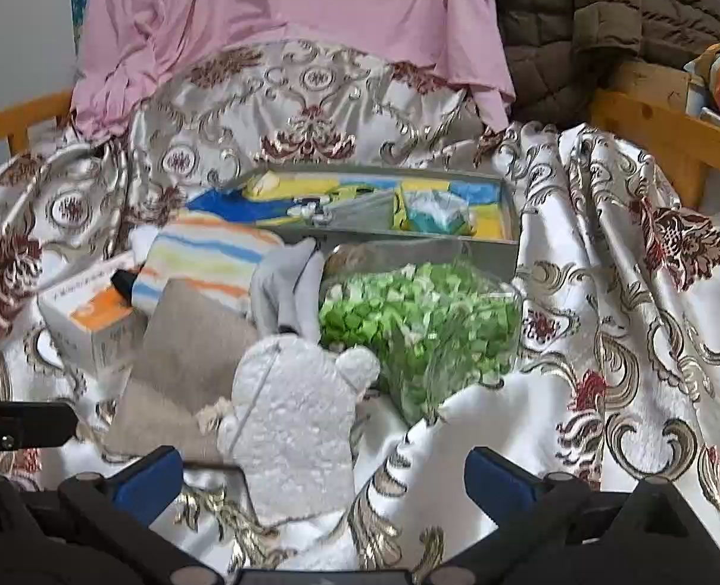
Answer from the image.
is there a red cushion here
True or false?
False
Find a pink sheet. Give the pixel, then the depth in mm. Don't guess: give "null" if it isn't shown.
[295, 8], 923 mm
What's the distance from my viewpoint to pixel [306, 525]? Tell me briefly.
Roughly 195 mm from the viewpoint.
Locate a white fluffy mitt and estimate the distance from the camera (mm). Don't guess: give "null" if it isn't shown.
[295, 413], 181 mm
